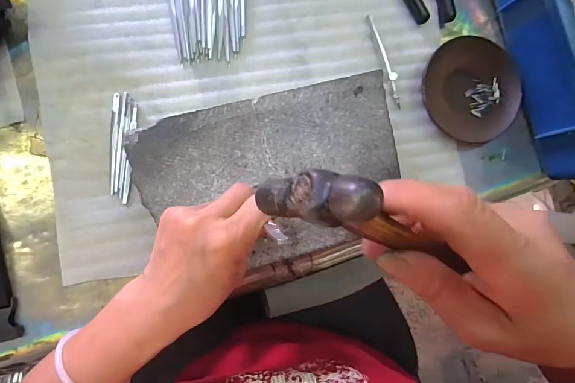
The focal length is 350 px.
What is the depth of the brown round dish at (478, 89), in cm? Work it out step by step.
Opposite edges: (471, 35), (471, 144)
Real size ~ 12.2 cm
Size in pixels = 144 - 35 = 109 px
Distance from the camera = focal length * real size / size in pixels = 350 * 12.2 / 109 = 39.2 cm
